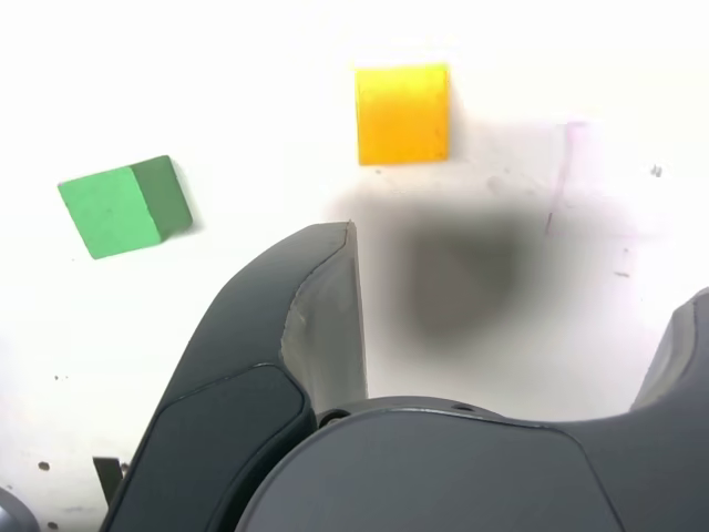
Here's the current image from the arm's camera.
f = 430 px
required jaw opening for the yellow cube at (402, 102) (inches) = 1.5
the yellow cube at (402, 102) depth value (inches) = 7.2
